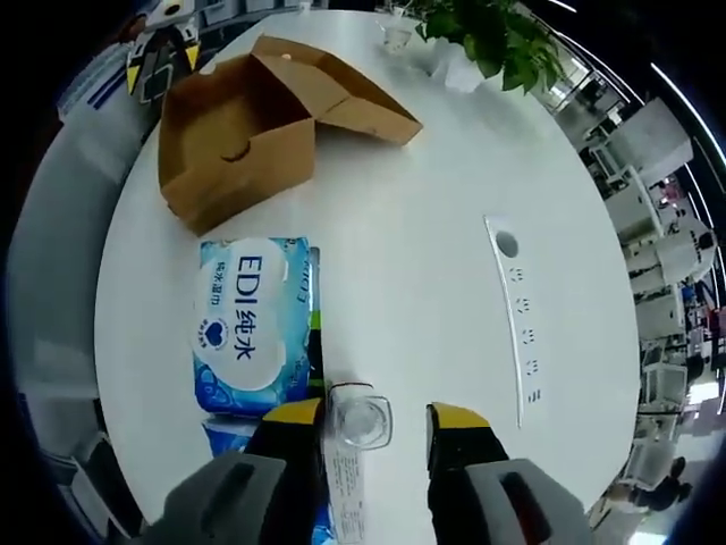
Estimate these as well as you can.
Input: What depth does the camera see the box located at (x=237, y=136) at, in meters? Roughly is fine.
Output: 0.25 meters
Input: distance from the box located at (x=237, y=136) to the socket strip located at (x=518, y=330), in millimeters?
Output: 468 millimeters
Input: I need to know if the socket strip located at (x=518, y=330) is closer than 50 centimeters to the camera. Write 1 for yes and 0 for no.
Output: 1
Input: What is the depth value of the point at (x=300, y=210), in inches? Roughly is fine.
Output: 10 inches
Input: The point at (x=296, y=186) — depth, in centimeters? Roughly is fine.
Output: 25 centimeters
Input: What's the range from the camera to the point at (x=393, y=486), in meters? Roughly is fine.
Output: 0.19 meters
